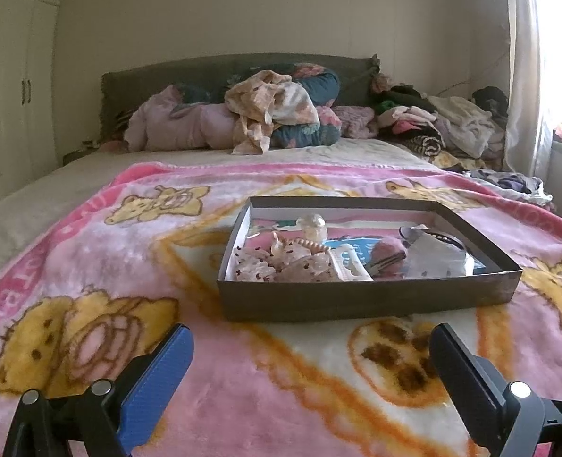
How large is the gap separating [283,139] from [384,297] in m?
1.10

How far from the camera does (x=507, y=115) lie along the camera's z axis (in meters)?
1.38

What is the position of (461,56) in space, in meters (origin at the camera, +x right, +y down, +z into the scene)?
(1.538, -1.579, 1.881)

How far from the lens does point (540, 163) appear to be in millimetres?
1250

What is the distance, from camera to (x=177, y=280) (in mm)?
290

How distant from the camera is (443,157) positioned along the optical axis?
4.941ft

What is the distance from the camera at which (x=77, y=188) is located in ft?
2.67

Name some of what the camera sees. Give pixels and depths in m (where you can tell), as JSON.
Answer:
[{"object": "white comb", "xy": [350, 269], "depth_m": 0.260}, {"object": "clear bottle", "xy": [315, 226]}, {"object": "shallow dark cardboard box", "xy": [367, 300], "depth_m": 0.224}, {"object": "pink bear-print blanket", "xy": [263, 420], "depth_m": 0.149}, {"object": "pink pouch", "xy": [388, 255], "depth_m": 0.286}, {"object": "dark hair band", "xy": [438, 233]}]

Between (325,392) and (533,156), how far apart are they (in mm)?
1953

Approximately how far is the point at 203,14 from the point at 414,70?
177.5 centimetres

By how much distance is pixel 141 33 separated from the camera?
181.3cm

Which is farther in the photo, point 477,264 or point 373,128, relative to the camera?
point 373,128

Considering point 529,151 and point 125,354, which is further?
point 529,151

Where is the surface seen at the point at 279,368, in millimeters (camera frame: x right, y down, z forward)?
(-3, 98, 187)

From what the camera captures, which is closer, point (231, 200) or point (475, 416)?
point (475, 416)

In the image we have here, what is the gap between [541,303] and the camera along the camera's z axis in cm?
21.0

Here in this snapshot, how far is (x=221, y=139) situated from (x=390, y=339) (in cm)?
119.7

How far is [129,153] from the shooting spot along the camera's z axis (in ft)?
4.63
